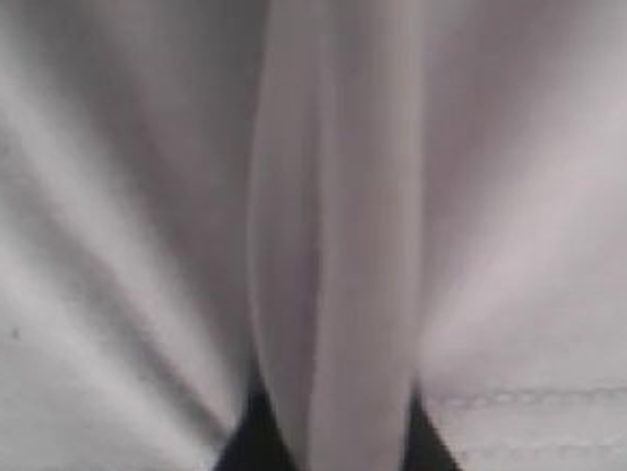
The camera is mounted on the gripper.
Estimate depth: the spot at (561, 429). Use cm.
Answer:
13.3 cm
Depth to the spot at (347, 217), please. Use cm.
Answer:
10.9 cm
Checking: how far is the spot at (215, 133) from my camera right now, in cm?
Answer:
11.0 cm
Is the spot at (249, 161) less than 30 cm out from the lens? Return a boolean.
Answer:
true
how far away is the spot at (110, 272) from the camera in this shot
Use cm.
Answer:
11.9 cm
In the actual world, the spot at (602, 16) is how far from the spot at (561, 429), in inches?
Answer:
2.1 in
